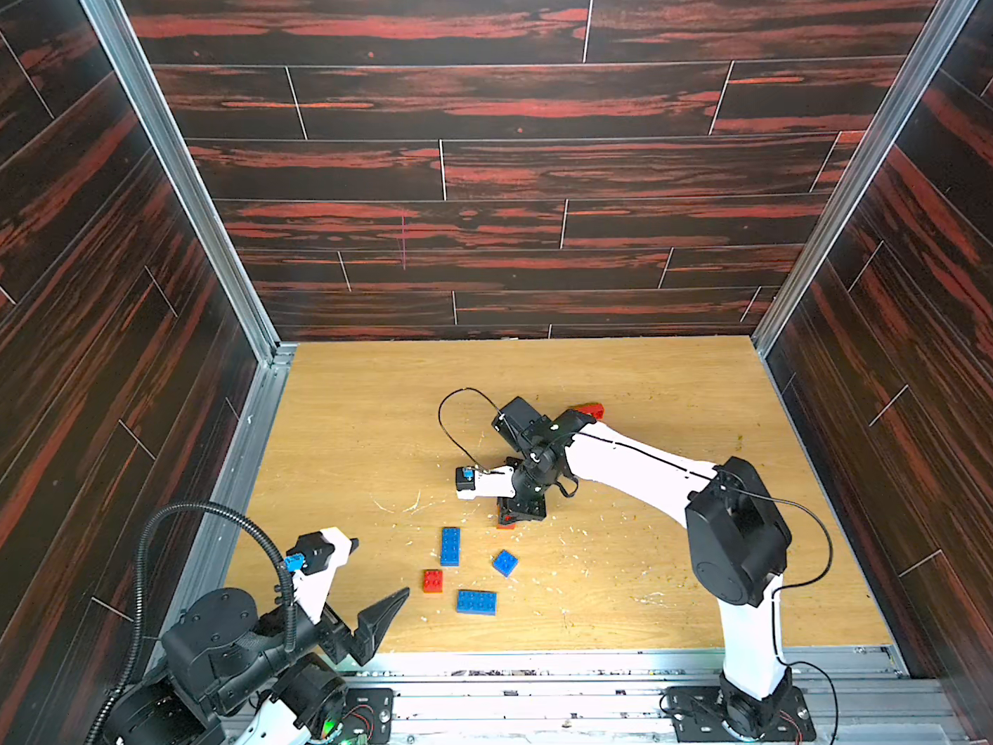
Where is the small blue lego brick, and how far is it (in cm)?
(506, 561), 88.4 cm
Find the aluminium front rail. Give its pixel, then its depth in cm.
(460, 713), 76.9 cm
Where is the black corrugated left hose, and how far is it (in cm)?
(154, 517), 48.5 cm
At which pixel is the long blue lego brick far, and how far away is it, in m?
(449, 552), 0.895 m
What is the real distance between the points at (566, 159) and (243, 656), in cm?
85.2
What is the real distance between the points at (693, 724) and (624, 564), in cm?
24.5
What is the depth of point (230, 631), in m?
0.438
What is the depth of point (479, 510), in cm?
96.5
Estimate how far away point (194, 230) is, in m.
0.973
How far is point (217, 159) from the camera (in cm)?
90.7
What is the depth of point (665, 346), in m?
1.233
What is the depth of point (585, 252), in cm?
104.2
